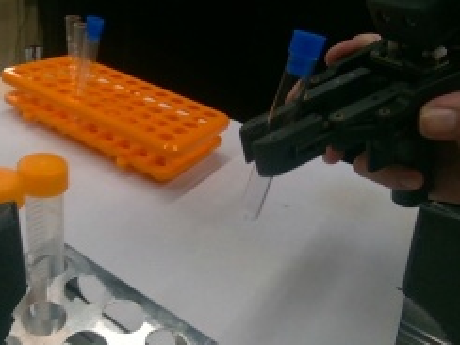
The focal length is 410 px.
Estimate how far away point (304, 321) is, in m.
0.295
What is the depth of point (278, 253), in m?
0.354
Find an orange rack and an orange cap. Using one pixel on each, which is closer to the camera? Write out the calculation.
Orange rack: at (153, 131), depth: about 40.4 cm
Orange cap: at (42, 168), depth: about 16.7 cm
Depths: 16.7 < 40.4
Closer: orange cap
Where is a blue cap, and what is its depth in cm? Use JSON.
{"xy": [306, 46], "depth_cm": 19.7}
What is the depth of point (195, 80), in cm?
123.6
